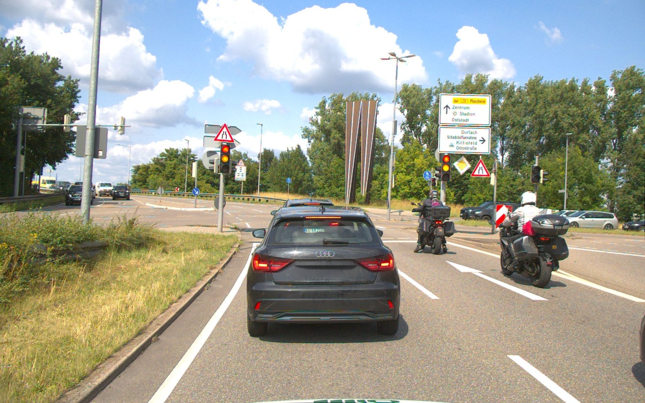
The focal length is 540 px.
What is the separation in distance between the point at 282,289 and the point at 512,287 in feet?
17.8

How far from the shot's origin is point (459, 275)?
10908 mm

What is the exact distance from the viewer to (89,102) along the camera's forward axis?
10.6 metres

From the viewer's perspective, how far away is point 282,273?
5.77m

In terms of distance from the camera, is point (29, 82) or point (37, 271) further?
point (29, 82)

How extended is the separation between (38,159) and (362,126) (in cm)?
3548

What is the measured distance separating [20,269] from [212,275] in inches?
151

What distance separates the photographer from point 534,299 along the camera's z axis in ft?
27.8

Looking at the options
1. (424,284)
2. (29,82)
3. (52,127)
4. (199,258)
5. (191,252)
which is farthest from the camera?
(29,82)

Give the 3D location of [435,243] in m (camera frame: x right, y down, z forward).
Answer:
(2.96, 1.18, 14.96)

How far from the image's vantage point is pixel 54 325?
557 centimetres

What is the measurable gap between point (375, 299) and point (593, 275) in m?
7.60

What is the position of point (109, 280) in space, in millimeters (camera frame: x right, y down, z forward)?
(-3361, 1206, 8357)

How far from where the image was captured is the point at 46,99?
42854 mm

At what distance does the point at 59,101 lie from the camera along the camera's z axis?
147 ft

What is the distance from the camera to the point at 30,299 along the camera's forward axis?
6.37 metres

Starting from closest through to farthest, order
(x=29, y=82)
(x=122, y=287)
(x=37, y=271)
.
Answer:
(x=37, y=271) → (x=122, y=287) → (x=29, y=82)

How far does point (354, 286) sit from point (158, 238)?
1007 centimetres

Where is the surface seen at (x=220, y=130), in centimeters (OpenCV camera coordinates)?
(-431, -261, 2181)

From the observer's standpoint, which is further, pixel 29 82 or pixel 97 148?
pixel 29 82

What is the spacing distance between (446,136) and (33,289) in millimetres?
19704

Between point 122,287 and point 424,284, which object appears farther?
point 424,284

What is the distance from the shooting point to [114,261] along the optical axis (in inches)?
403
